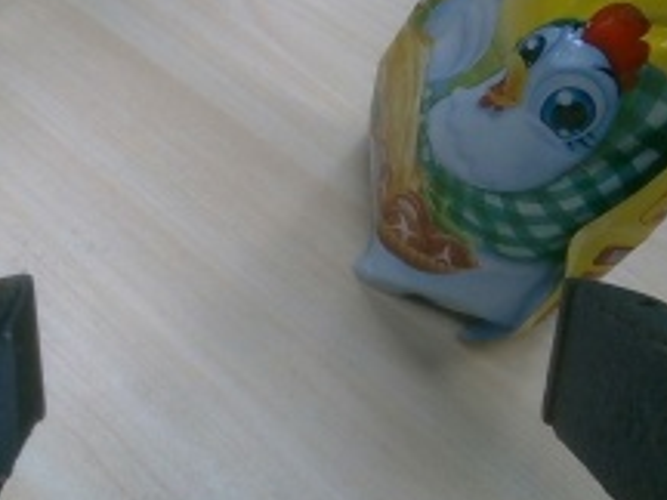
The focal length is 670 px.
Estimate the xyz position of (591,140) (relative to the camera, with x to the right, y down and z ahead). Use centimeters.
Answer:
(4.7, -2.0, 13.5)

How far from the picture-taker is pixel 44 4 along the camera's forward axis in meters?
0.25

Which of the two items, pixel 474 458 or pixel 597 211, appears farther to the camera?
pixel 474 458

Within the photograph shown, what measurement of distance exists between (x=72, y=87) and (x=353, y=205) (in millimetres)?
105

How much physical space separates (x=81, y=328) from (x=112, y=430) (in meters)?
0.03

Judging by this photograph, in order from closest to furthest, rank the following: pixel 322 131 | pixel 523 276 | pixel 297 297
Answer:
pixel 523 276 → pixel 297 297 → pixel 322 131

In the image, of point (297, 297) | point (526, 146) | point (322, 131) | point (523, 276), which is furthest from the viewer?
point (322, 131)

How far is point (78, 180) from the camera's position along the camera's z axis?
0.20 meters

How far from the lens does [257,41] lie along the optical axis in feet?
0.89

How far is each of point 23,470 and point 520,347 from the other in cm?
13.9

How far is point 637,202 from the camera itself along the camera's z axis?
5.74 inches

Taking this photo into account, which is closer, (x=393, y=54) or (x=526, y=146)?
(x=526, y=146)

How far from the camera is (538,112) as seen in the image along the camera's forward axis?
137 millimetres

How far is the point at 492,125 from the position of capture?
14.6 cm

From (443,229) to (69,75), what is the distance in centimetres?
14.5

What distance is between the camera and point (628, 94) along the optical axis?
127 millimetres

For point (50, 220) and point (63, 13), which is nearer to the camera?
point (50, 220)

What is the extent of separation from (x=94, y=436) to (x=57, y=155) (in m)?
0.10

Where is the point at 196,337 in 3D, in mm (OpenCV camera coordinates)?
(-36, 23, 174)

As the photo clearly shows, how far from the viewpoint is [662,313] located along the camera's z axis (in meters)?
0.09

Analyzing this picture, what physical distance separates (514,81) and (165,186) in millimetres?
111

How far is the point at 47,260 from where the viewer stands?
0.18 m

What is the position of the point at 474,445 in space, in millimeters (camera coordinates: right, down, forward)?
(35, 50, 177)
